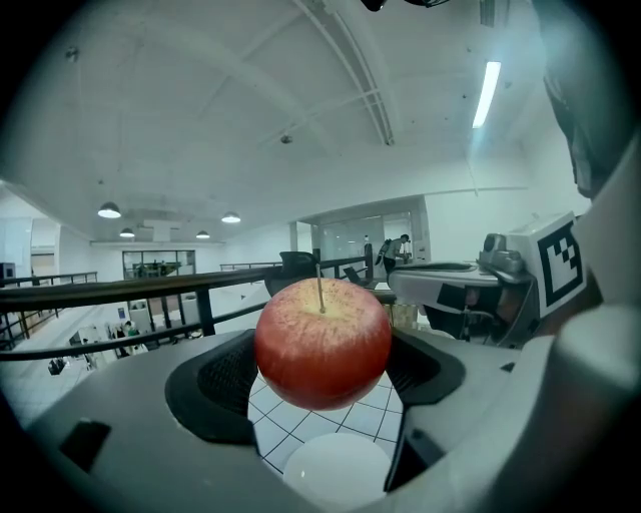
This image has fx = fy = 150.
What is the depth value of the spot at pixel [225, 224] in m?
5.20

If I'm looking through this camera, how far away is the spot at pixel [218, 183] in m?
3.38

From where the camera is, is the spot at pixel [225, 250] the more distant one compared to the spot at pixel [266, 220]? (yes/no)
yes

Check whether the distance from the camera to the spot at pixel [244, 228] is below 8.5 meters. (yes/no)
yes

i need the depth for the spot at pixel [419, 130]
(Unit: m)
2.09

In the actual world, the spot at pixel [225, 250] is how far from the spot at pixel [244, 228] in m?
1.52

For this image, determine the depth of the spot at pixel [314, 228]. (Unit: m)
5.05

